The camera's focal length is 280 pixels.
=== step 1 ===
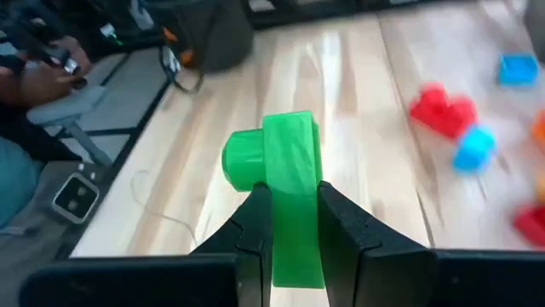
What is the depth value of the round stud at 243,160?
The round stud at 243,160 sits 11.9 cm from the camera.
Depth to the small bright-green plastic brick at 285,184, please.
From the viewpoint of this photo, the small bright-green plastic brick at 285,184 is 10.4 cm away.
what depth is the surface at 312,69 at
The image puts the surface at 312,69 at a depth of 44.7 cm.
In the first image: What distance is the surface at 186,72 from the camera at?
The image puts the surface at 186,72 at a depth of 52.5 cm.
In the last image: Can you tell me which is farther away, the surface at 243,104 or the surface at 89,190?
Seen from the camera, of the surface at 243,104 and the surface at 89,190 the further one is the surface at 243,104.
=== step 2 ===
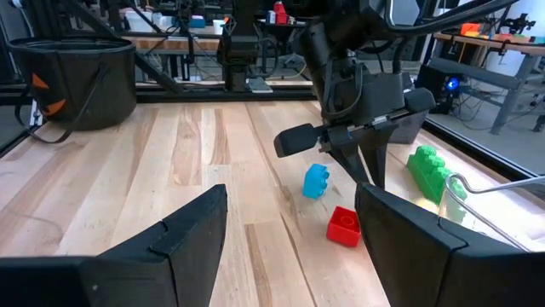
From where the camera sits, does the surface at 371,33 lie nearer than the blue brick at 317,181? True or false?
True.
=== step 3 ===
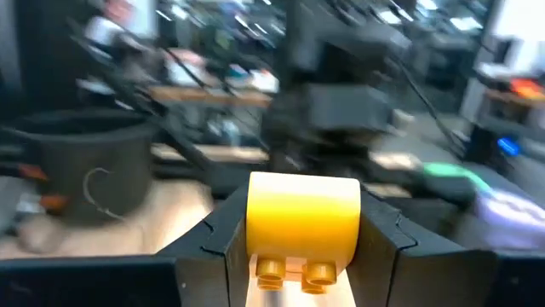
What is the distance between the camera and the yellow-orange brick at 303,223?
The yellow-orange brick at 303,223 appears at a camera distance of 7.9 cm.
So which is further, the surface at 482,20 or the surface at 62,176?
Comparing the surface at 482,20 with the surface at 62,176, the object at greater depth is the surface at 482,20.
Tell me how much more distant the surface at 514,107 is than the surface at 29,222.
The depth gap between the surface at 29,222 and the farther surface at 514,107 is 252.8 cm.
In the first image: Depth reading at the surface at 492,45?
The z-distance from the camera to the surface at 492,45 is 39.3 cm.
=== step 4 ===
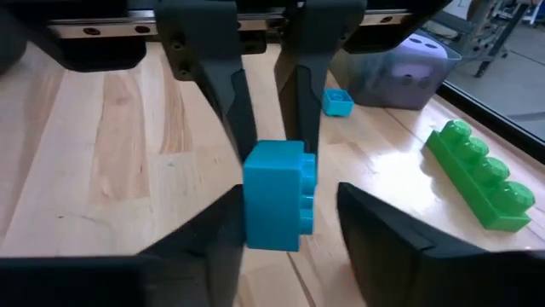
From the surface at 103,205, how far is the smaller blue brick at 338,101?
The vector from the surface at 103,205 to the smaller blue brick at 338,101 has a length of 27.3 cm.
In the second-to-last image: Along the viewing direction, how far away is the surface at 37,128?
From where the picture was taken, the surface at 37,128 is about 37.3 cm away.
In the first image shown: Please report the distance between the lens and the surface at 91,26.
From where the picture was taken, the surface at 91,26 is about 62.5 cm away.
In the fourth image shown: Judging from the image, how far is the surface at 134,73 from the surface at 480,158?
The surface at 480,158 lies at a distance from the surface at 134,73 of about 41.5 cm.
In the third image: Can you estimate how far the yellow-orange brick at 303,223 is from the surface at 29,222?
The vector from the surface at 29,222 to the yellow-orange brick at 303,223 has a length of 45.1 cm.
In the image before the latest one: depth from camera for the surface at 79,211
The surface at 79,211 sits 34.2 cm from the camera.
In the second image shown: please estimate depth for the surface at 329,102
The distance from the camera to the surface at 329,102 is 30.2 cm.
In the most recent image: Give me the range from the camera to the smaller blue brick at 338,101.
Seen from the camera, the smaller blue brick at 338,101 lies at a depth of 34.7 cm.
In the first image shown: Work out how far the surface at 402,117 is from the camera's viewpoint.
The distance between the lens and the surface at 402,117 is 33.9 cm.
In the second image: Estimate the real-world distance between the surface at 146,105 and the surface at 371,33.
The estimated distance from the surface at 371,33 to the surface at 146,105 is 51.0 cm.
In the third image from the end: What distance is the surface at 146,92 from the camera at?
The estimated depth of the surface at 146,92 from the camera is 62.4 cm.
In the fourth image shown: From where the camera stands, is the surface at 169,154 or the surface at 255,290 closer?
The nearer to the camera, of the surface at 169,154 and the surface at 255,290, is the surface at 255,290.
